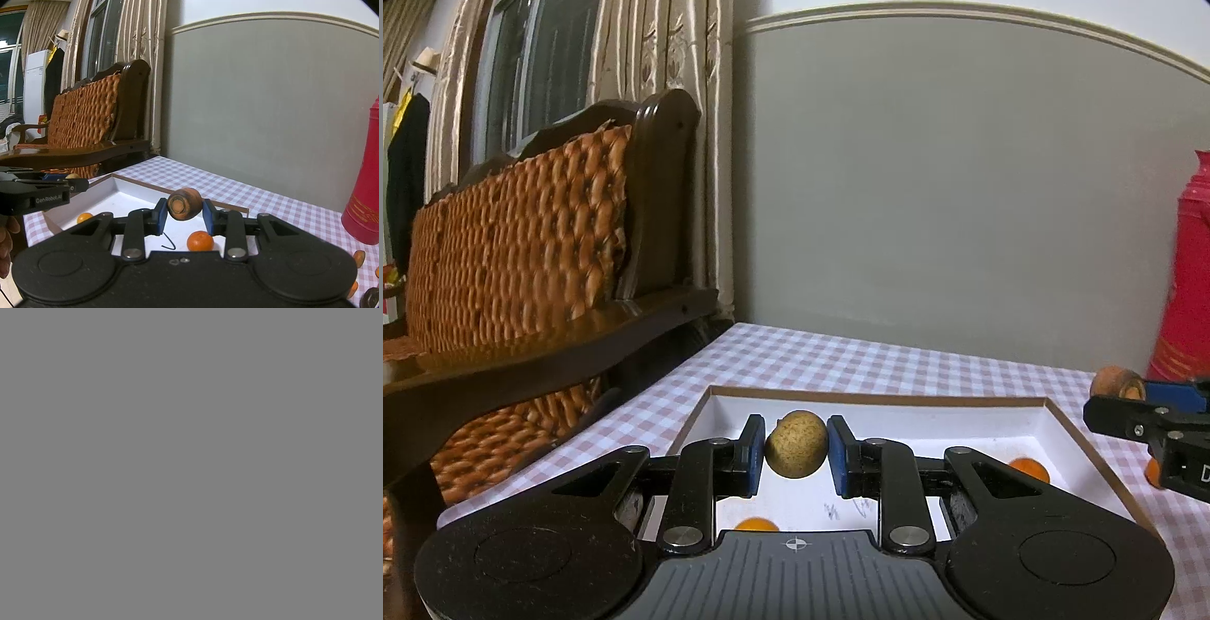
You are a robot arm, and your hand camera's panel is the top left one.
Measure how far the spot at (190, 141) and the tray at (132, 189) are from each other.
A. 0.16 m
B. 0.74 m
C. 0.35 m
C
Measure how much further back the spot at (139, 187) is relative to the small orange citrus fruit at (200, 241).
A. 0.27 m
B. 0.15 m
B
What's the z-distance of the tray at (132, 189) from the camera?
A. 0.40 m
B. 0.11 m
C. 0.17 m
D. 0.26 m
A
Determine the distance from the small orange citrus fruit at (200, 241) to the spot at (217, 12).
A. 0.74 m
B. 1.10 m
A
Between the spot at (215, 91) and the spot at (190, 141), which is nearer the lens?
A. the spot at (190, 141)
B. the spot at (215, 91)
B
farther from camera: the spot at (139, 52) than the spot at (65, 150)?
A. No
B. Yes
B
